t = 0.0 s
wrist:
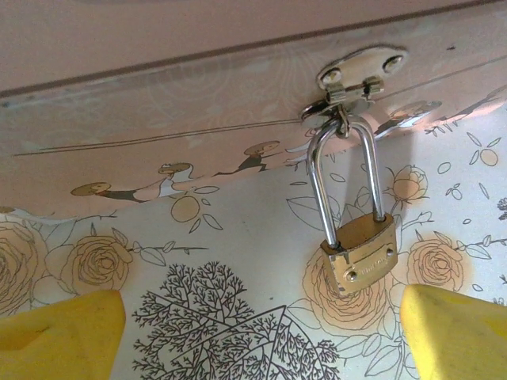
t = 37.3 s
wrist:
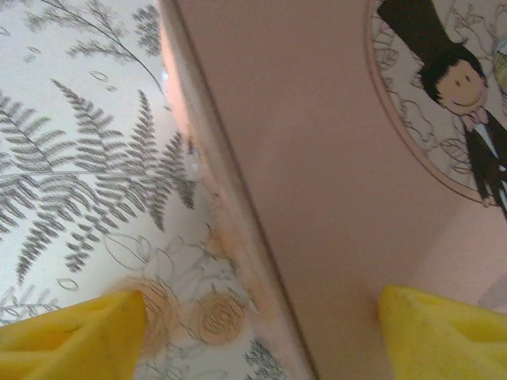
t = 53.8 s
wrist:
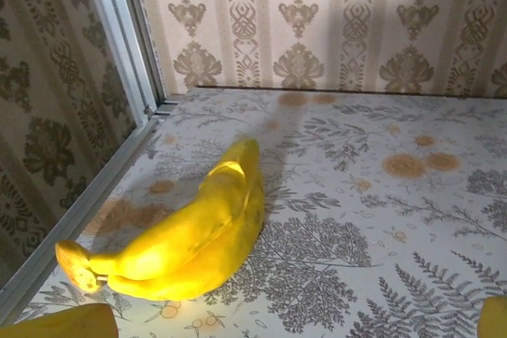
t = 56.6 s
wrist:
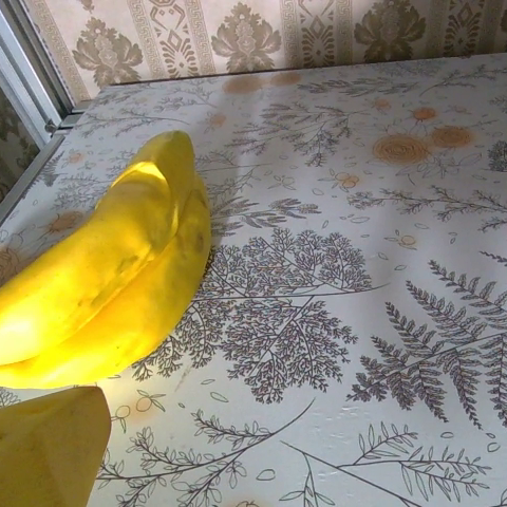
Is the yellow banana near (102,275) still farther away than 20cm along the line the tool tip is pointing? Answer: nope
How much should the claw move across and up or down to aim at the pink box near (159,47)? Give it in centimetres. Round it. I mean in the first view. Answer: left: 2cm, up: 7cm
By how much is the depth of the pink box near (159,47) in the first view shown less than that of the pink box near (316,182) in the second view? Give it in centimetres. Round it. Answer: 4cm
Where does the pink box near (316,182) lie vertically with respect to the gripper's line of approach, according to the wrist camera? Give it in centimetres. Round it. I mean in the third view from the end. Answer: up: 3cm
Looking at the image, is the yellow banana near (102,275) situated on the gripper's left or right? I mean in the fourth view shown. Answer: left
